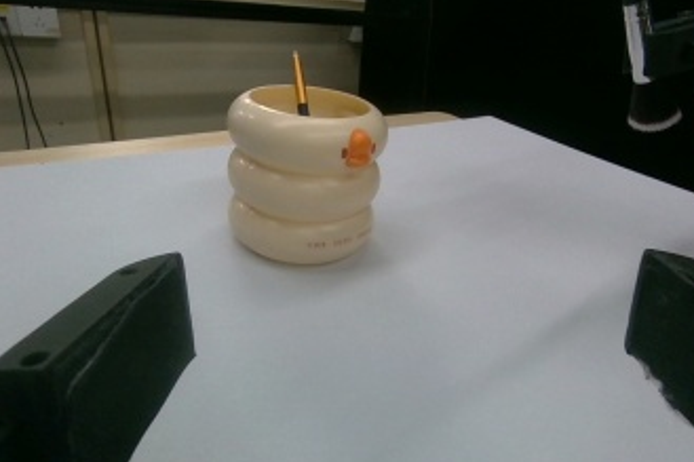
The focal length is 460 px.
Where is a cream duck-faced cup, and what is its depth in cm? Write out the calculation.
Position in the image: (304, 178)
Endpoints: (228, 174), (378, 174)
Size in pixels = 378 - 228 = 150 px
Real size ~ 9.6 cm
Depth = focal length * real size / size in pixels = 460 * 9.6 / 150 = 29.4 cm
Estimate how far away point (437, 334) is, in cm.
26.5
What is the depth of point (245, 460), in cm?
18.3
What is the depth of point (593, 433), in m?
0.218
